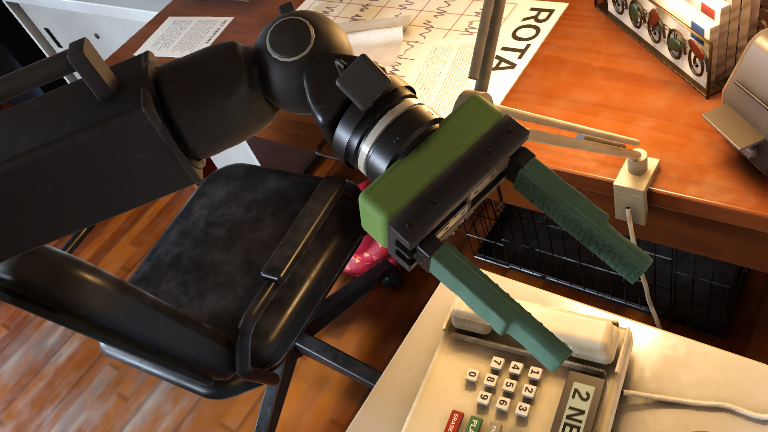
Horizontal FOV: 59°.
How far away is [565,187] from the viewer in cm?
42.6

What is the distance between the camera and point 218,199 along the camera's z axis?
155.4 cm

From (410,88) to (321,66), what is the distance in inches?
2.52

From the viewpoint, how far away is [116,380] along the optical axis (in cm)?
191.8

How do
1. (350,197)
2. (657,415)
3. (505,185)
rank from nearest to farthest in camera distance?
(657,415)
(505,185)
(350,197)

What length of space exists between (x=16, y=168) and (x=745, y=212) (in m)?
0.752

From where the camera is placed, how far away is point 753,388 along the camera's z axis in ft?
2.319

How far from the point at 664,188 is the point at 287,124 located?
2.301 feet

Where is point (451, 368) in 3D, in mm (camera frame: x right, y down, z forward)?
(78, 177, 785)

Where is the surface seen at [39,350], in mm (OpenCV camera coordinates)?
(-1065, 416, 2088)

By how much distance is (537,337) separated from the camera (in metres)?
0.386

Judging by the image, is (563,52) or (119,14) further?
(119,14)

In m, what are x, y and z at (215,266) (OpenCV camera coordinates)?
(-0.353, 0.106, 1.414)

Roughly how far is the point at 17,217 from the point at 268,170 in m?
1.105

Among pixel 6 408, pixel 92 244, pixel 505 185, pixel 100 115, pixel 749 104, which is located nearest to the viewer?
pixel 100 115

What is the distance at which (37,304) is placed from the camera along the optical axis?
0.891 metres

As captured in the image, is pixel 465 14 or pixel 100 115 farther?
pixel 465 14

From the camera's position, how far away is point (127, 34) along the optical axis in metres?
1.931

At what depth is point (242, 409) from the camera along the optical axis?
5.680 feet

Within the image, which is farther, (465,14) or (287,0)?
(287,0)

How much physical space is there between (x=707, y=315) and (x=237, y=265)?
99.8cm

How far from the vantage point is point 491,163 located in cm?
42.2

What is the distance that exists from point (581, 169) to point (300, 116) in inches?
20.34
